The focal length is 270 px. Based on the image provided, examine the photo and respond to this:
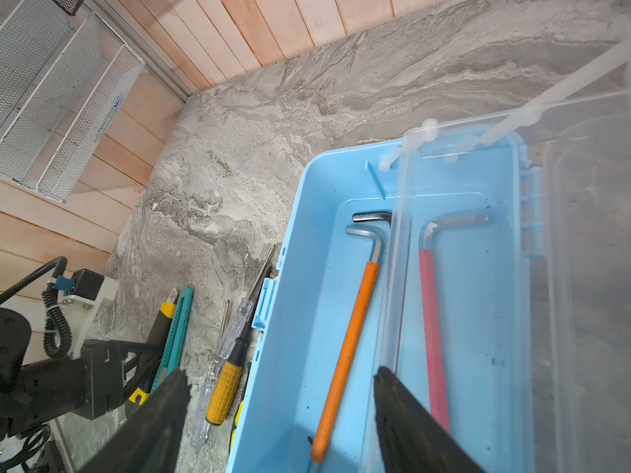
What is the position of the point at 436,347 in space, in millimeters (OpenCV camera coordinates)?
(86, 76, 210)

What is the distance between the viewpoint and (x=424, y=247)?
0.243 m

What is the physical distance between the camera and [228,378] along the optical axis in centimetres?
26.8

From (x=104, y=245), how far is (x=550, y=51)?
2.713ft

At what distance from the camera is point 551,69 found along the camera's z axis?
0.261 meters

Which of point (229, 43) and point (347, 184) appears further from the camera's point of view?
point (229, 43)

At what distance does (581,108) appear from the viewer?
146 millimetres

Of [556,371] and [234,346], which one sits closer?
[556,371]

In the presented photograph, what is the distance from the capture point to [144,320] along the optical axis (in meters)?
0.396

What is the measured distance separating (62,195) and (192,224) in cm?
25.5

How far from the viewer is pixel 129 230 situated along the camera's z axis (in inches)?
21.31

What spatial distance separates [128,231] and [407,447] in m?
0.648

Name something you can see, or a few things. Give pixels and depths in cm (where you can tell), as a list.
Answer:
- light blue rectangular plastic box (285, 327): 22.3 cm
- orange-sleeved hex key (347, 347): 23.4 cm
- red-sleeved hex key (431, 327): 21.6 cm
- yellow-handled screwdriver (223, 393): 26.2 cm
- clear-handled screwdriver (230, 331)
- clear plastic lid (593, 245)

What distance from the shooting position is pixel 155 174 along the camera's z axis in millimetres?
582

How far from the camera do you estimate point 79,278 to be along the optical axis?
0.900 ft

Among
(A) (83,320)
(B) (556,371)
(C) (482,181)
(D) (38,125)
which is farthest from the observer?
(D) (38,125)

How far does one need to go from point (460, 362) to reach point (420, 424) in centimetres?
15.7

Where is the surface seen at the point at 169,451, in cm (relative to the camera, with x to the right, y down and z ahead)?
(-4.3, 5.9, 7.2)
